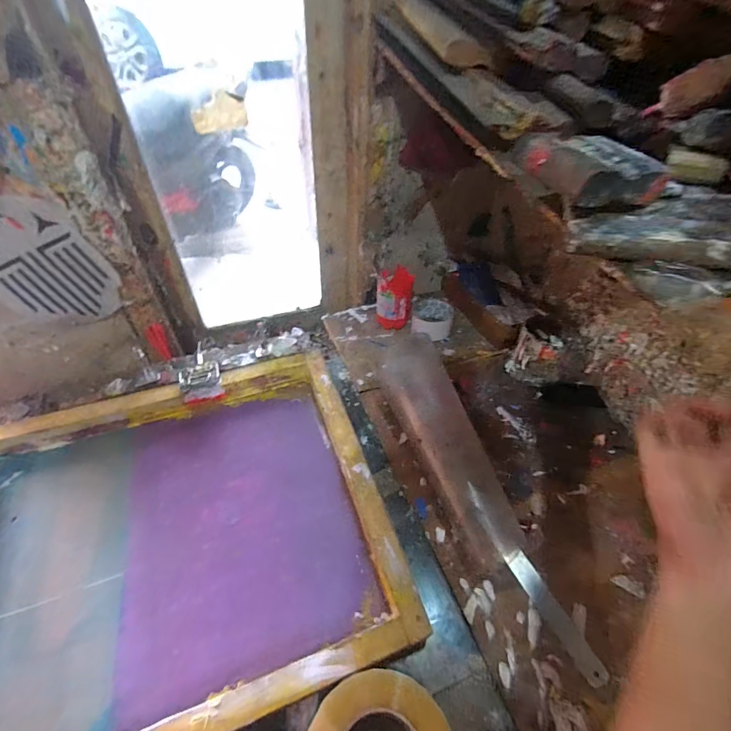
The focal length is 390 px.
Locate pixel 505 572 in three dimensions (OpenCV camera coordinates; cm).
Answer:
(18.0, 26.5, 49.7)

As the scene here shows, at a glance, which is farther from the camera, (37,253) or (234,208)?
(234,208)

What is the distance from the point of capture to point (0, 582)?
47.0cm

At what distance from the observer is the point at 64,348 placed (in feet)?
2.325

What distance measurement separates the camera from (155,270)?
0.721 m

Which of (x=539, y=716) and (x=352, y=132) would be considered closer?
(x=539, y=716)

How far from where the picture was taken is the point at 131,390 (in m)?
0.629

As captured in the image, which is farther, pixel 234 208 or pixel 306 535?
pixel 234 208

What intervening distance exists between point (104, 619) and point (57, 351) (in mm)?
483

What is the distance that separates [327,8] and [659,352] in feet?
2.271

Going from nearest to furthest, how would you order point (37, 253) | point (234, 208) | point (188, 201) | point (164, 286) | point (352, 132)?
point (37, 253) < point (352, 132) < point (164, 286) < point (188, 201) < point (234, 208)

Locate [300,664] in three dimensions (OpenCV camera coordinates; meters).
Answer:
(-0.067, 0.307, 0.399)

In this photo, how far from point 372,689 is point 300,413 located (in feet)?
1.253

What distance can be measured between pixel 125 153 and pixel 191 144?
1262mm

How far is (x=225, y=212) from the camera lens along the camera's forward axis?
2.018m

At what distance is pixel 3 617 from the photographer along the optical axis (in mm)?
445

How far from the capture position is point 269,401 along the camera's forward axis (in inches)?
26.39

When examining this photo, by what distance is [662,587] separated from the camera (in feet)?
0.885

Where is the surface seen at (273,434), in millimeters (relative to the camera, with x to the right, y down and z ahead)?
(-148, 110, 624)

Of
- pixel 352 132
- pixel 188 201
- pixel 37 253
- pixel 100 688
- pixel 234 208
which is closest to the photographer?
pixel 100 688

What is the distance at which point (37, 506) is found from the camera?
533mm

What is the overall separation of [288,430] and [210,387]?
0.146 meters

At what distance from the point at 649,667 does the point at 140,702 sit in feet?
1.547
